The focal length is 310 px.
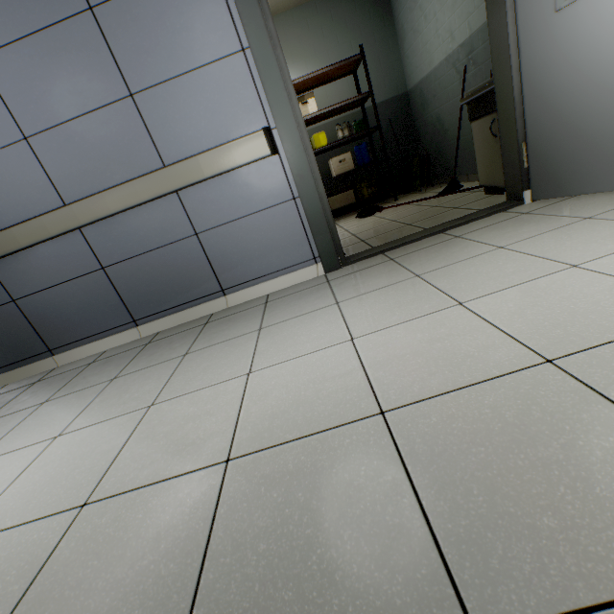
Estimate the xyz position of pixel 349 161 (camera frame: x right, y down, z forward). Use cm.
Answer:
(69, -236, 498)

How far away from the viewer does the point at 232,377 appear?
144cm

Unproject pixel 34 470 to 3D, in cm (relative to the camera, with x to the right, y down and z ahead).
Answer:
(-114, 68, 128)

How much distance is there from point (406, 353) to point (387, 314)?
1.23 ft

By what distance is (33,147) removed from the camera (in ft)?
7.09

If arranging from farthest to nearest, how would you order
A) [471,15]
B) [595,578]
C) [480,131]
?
1. [471,15]
2. [480,131]
3. [595,578]

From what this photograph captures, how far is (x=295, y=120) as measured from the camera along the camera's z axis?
7.06ft

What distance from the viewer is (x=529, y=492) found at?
23.6 inches

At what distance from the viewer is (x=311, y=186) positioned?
2.30 m

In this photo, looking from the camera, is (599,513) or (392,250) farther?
(392,250)

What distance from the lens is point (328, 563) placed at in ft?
1.99

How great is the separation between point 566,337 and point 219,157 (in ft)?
7.26

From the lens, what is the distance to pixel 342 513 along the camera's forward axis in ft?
2.25

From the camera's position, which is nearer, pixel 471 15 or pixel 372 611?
pixel 372 611

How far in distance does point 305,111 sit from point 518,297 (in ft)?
15.9

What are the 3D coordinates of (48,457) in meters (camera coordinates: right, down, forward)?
(-1.13, 0.66, 1.34)

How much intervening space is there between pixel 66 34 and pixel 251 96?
3.93 feet

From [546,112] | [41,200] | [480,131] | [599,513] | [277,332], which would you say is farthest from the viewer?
[480,131]

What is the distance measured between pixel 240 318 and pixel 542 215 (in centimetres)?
218

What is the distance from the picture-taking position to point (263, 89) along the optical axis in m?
2.11

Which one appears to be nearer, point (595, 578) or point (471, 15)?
point (595, 578)

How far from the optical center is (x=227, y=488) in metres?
0.86

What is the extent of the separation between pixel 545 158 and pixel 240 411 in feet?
8.49
